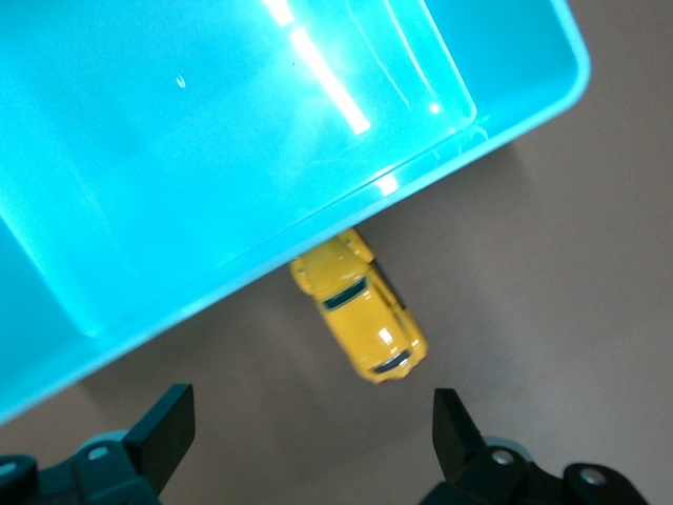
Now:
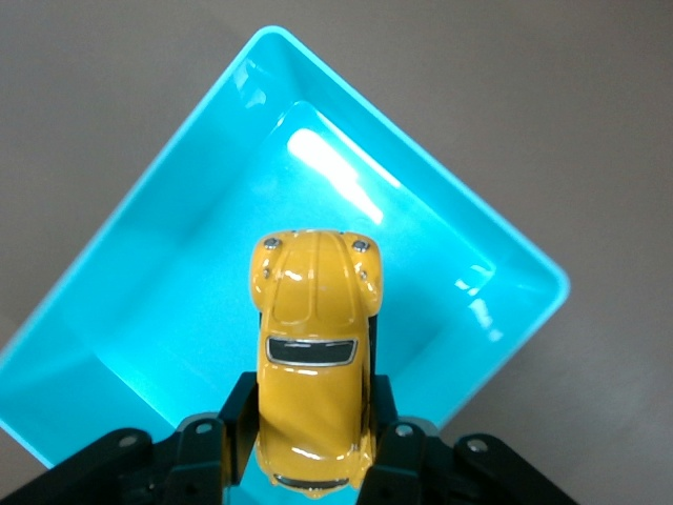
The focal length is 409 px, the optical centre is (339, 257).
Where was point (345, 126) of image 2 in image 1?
out of view
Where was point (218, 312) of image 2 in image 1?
[88, 55]
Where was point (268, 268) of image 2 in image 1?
moved
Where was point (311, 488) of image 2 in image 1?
moved
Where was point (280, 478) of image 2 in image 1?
moved
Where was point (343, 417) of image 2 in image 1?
moved
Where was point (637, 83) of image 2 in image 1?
out of view
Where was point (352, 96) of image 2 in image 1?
out of view
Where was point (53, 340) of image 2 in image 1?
out of view
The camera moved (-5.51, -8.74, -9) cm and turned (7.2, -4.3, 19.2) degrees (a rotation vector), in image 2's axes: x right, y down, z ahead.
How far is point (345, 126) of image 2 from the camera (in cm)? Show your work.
Same point in image 1: out of view, so can't triangulate
Depth by eye ≈ 32.3 cm
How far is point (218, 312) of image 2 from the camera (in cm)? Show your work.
Same point in image 1: (88, 55)
Lens distortion: small
Without the rotation = (88, 55) rotated by (-7.2, 4.3, -19.2) degrees = (97, 201)
Shift in x = 97 - 218 = -121 px
Pixels from centre = 97 - 339 = -242 px
Depth = (focal length · move right - pixels from centre · move ahead) / shift = (409 · (-5.51) - (-242) · (-9)) / (-121) = (-2253.59 - 2178) / (-121) = -4431.59 / (-121) = 36.6 cm
